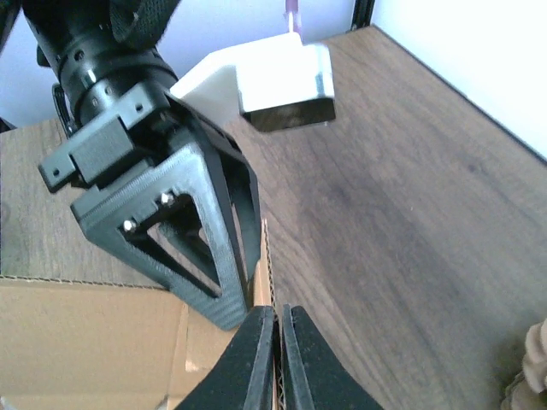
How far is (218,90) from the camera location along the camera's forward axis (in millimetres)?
158

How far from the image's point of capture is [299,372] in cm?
6.1

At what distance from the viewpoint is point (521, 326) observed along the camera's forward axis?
0.34m

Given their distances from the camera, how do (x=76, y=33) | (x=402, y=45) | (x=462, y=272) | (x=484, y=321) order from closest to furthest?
(x=76, y=33) < (x=484, y=321) < (x=462, y=272) < (x=402, y=45)

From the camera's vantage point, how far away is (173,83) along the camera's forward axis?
0.18 meters

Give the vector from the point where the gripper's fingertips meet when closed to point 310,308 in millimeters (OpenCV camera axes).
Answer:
(40, 78, 265)

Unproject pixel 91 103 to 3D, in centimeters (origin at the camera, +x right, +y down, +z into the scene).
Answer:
(-8.8, -5.0, 16.2)

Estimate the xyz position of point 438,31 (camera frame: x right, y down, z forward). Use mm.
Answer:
(290, -303, 575)

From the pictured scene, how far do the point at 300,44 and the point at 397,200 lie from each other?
0.34 metres

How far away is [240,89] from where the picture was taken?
145mm

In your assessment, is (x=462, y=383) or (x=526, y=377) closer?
(x=526, y=377)

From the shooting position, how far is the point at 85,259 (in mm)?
399

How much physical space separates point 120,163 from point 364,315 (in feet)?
0.99

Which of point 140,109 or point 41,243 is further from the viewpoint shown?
point 41,243

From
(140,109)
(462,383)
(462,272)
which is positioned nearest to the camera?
(140,109)

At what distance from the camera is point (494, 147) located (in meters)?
0.48

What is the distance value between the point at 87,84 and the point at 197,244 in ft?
0.33

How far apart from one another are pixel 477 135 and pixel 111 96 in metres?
0.52

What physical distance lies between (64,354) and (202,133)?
115mm

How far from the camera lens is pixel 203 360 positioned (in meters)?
0.15

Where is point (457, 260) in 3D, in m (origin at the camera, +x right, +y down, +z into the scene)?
(0.217, 0.064, 0.386)

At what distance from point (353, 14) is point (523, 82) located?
393 mm

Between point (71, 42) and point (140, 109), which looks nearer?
point (140, 109)

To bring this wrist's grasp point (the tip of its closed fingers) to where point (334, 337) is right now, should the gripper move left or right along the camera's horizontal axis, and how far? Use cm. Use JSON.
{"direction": "right", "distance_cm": 6.3}

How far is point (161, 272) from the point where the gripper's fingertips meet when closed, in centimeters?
7.3

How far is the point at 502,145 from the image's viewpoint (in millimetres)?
486

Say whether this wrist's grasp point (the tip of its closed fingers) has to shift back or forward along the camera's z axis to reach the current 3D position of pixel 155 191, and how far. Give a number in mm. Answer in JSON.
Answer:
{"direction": "forward", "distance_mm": 44}
